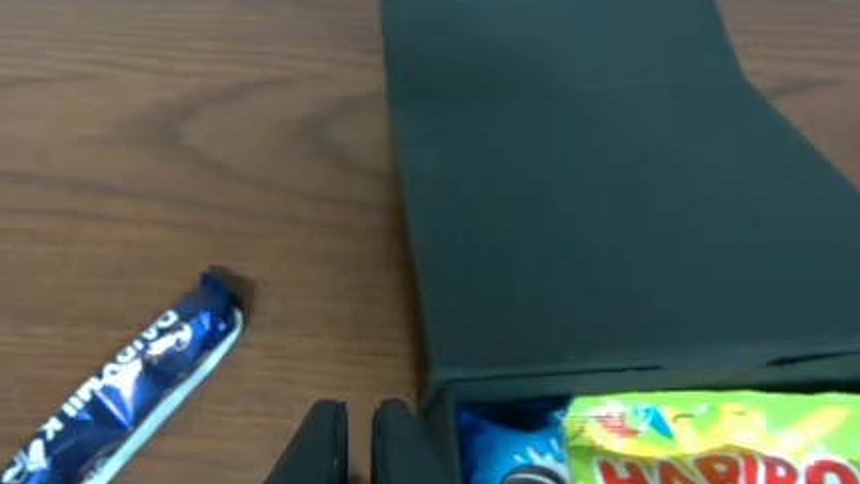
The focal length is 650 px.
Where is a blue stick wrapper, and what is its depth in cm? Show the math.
Position in the image: (67, 463)
Opposite edges: (72, 396), (131, 455)
Size in pixels = sqrt((131 - 72)**2 + (455 - 396)**2) = 83 px
Physical size ~ 3.6 cm
Depth = focal length * physical size / size in pixels = 650 * 3.6 / 83 = 28.2 cm
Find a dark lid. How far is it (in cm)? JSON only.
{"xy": [641, 231], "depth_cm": 26.4}
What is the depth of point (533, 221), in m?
0.27
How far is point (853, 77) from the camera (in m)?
0.36
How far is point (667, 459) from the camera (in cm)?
25.8
